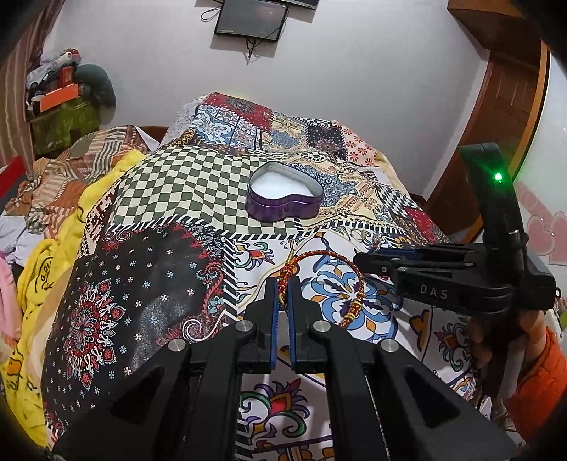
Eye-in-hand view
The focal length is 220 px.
object width the purple heart tin - 10 cm
viewer distance to the purple heart tin - 25 cm
3D dist the patchwork bed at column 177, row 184 to the purple heart tin at column 285, row 197 - 14 cm
